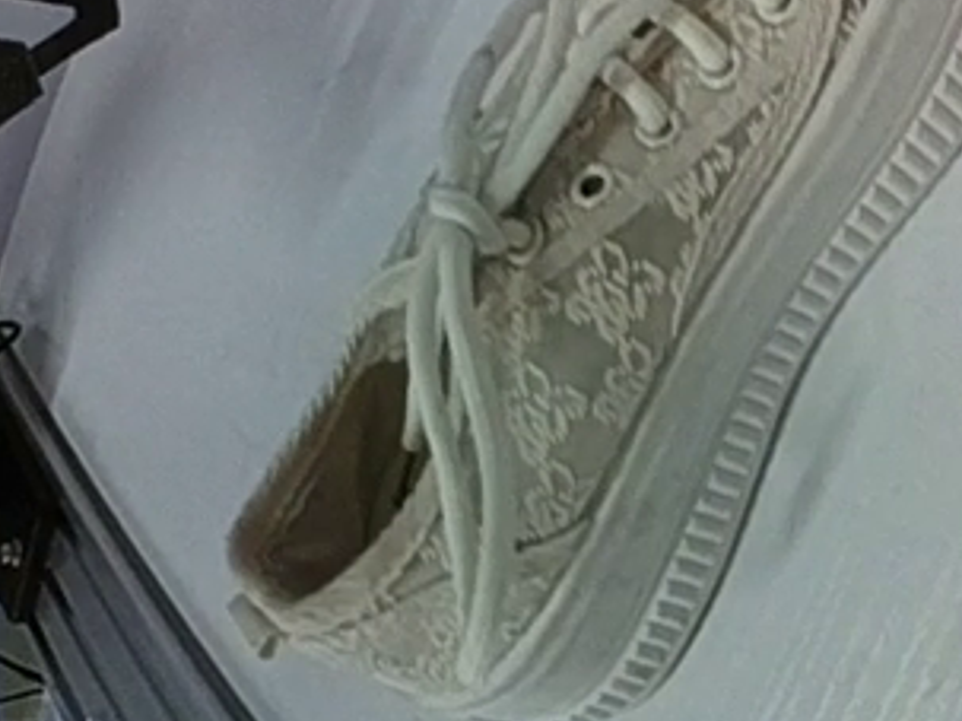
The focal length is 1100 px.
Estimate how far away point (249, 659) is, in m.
0.359
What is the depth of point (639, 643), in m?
0.230
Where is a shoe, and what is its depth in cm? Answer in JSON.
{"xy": [693, 138], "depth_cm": 18.7}
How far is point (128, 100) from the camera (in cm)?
51.1
